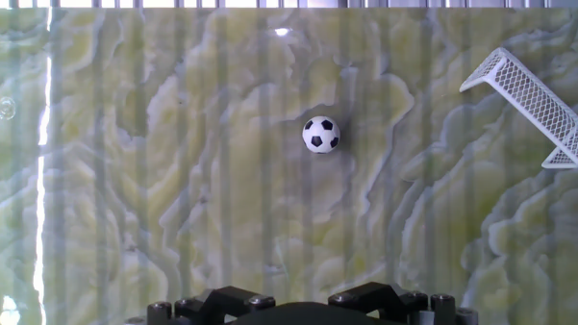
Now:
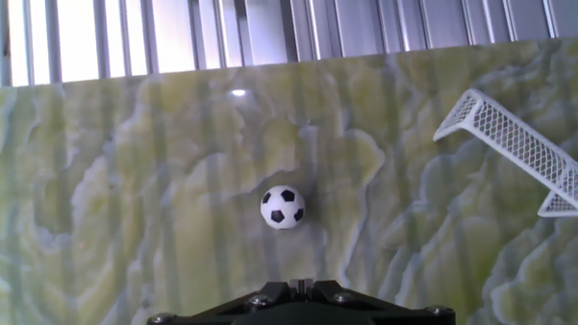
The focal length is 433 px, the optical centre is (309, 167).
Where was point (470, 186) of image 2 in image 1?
[486, 134]
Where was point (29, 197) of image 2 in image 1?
[112, 103]
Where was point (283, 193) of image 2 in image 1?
[323, 122]
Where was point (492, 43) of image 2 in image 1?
[526, 8]
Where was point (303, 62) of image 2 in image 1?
[352, 8]
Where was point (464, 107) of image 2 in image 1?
[490, 63]
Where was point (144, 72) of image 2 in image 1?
[213, 5]
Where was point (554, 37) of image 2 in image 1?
out of view
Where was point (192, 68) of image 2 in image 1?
[254, 6]
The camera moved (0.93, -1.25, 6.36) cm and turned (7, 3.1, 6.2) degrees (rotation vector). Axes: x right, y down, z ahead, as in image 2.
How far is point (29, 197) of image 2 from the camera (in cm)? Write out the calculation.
Match in image 1: (112, 103)
Lens distortion: small
With the camera's turn undone = (112, 103) rotated by (-7, -3.1, -6.2) degrees = (82, 179)
Parallax in x = 82 − 29 = 53 px
Pixels from centre = 82 − 309 = -227 px
Depth = (focal length × move right − pixels from centre × move ahead) ÷ parallax = (433 × 0.93 − (-227) × 6.36) ÷ 53 = (402.69 − (-1443.72)) ÷ 53 = 1846.41 ÷ 53 = 34.8 cm
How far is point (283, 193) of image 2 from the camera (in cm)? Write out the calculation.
Match in image 1: (323, 122)
Lens distortion: small
With the camera's turn undone = (323, 122) rotated by (-7, -3.1, -6.2) degrees = (298, 175)
Parallax in y = 175 − 193 = -18 px
Pixels from centre = 175 − 167 = 8 px
Depth = (focal length × move down − pixels from centre × move ahead) ÷ parallax = (433 × (-1.25) − 8 × 6.36) ÷ (-18) = (-541.25 − 50.88) ÷ (-18) = -592.13 ÷ (-18) = 32.9 cm
